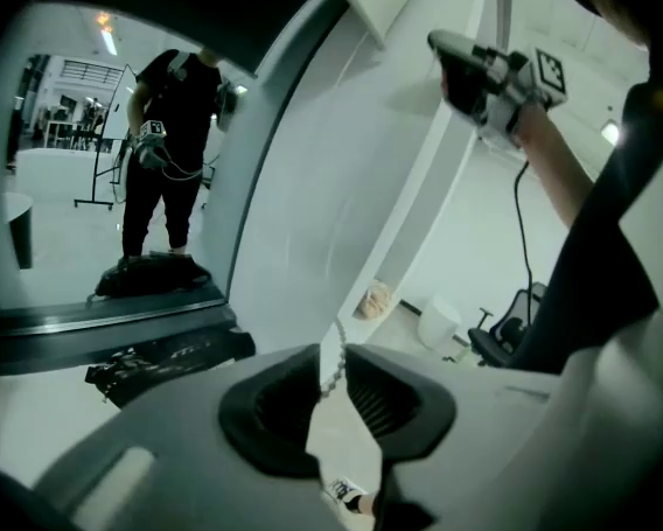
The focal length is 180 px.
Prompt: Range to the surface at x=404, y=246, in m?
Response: 0.984 m

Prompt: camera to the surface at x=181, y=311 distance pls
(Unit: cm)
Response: 38.4 cm

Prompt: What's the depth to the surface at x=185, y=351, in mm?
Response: 259 mm

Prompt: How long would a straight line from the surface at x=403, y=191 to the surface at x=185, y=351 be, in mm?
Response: 476 mm

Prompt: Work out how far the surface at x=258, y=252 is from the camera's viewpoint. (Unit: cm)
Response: 41.5 cm

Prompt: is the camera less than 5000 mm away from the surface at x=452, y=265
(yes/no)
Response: Yes

